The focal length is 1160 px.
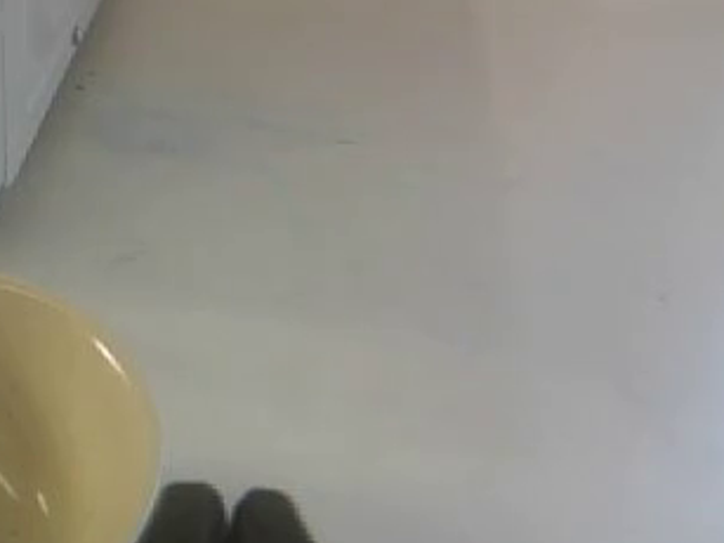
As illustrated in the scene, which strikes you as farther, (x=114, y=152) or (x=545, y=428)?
(x=114, y=152)

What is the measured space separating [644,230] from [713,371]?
0.082 m

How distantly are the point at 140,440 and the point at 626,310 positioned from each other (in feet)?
0.694

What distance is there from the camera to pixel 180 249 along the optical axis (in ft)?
1.340

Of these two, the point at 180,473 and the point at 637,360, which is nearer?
the point at 180,473

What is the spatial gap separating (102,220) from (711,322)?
218 mm

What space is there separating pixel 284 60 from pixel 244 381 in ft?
0.744

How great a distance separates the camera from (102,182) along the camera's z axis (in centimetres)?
43.5

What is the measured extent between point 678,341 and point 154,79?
0.246 metres

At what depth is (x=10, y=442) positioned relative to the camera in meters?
0.308

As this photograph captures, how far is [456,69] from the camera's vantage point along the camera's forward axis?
55.9 cm

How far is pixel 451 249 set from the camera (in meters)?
0.435

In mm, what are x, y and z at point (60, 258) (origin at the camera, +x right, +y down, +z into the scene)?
(-104, -4, 394)

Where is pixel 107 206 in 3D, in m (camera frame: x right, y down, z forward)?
(-0.094, -0.024, 0.423)

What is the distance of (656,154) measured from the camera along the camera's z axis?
52.1 cm

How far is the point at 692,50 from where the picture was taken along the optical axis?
24.26 inches

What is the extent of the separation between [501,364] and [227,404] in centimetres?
9.3

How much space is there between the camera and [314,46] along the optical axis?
55.8cm

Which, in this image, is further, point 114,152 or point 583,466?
point 114,152

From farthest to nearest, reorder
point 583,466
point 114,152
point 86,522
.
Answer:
1. point 114,152
2. point 583,466
3. point 86,522

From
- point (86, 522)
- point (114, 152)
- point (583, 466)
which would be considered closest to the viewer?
point (86, 522)

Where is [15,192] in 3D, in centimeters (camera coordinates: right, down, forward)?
(-12.9, -3.0, 42.2)

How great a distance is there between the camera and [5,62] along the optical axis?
364 mm
